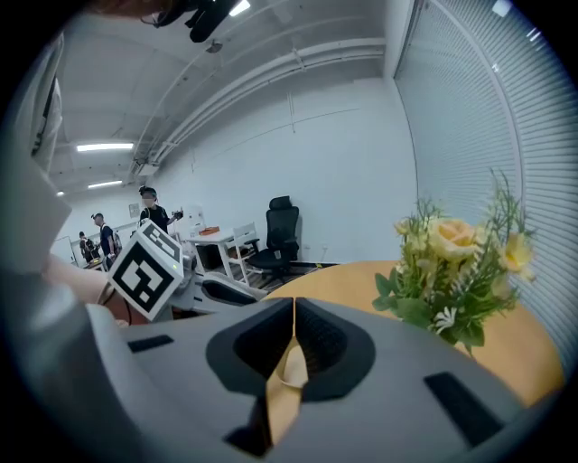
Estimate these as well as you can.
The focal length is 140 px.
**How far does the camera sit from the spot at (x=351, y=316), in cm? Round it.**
7 cm

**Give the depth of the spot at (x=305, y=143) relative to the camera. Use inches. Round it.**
66 in

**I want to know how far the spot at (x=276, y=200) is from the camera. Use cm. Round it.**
192 cm

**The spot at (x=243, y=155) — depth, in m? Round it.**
2.05 m

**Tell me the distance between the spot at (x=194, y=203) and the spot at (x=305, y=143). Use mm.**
2808 mm

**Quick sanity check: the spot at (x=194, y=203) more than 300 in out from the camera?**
nope

